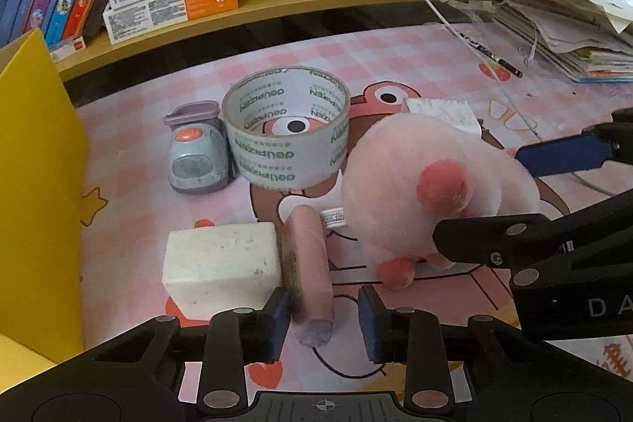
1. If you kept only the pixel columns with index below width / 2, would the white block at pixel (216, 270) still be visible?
Yes.
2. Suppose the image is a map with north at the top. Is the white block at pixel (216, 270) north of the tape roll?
No.
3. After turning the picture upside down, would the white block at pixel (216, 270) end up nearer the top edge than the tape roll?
Yes.
